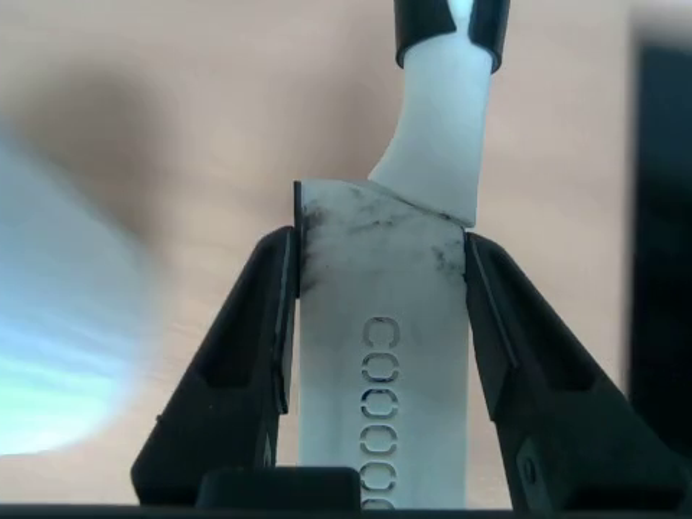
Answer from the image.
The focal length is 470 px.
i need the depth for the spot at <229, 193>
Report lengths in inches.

15.5 in

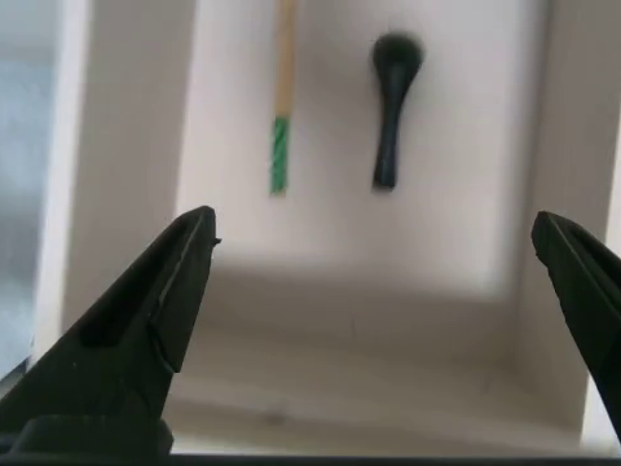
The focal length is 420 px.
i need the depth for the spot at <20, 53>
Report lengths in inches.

23.2 in

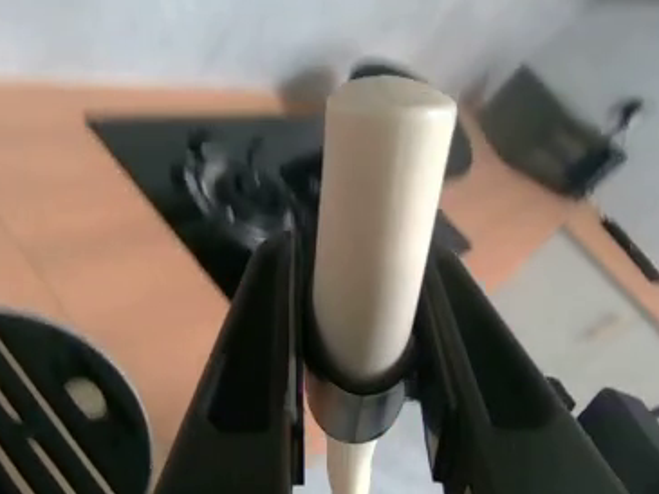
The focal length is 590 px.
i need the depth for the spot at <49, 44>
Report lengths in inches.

27.1 in

